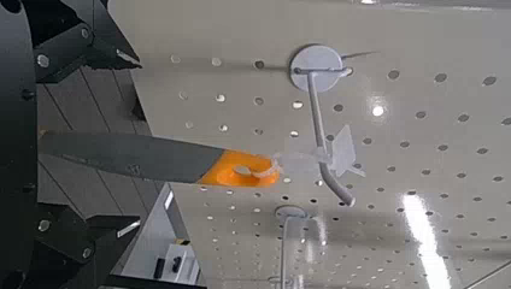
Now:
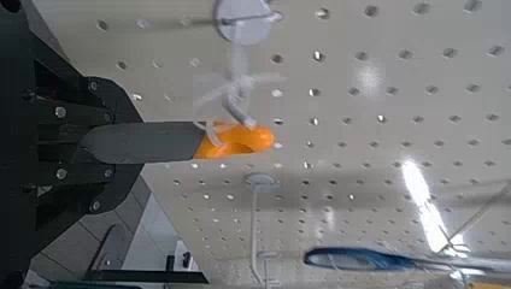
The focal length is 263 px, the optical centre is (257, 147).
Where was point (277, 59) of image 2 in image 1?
[339, 108]
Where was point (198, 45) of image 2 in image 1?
[265, 87]
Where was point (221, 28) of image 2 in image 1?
[292, 75]
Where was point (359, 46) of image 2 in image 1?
[422, 107]
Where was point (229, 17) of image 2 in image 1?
[303, 67]
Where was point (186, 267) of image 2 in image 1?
[175, 273]
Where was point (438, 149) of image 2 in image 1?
[475, 205]
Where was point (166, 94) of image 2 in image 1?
[220, 126]
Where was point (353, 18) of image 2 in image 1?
[422, 82]
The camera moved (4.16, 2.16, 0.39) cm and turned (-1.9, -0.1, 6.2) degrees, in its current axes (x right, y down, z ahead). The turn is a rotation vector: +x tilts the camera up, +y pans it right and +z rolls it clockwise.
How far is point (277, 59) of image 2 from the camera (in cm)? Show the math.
Same point in image 1: (339, 108)
Lens distortion: small
Without the rotation = (339, 108) rotated by (1.9, 0.1, -6.2) degrees = (335, 90)
Disparity in x = 335 − 277 = 58 px
Pixels from centre = 335 − 257 = 78 px
Depth = (focal length × move right − pixels from centre × move ahead) / disparity = (263 × 4.16 − 78 × 0.39) / 58 = (1094.08 − 30.42) / 58 = 1063.66 / 58 = 18.3 cm
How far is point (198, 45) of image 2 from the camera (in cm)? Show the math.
Same point in image 1: (265, 87)
Lens distortion: small
Without the rotation = (265, 87) rotated by (1.9, 0.1, -6.2) degrees = (258, 77)
Disparity in x = 258 − 198 = 60 px
Pixels from centre = 258 − 257 = 1 px
Depth = (focal length × move right − pixels from centre × move ahead) / disparity = (263 × 4.16 − 1 × 0.39) / 60 = (1094.08 − 0.39) / 60 = 1093.69 / 60 = 18.2 cm
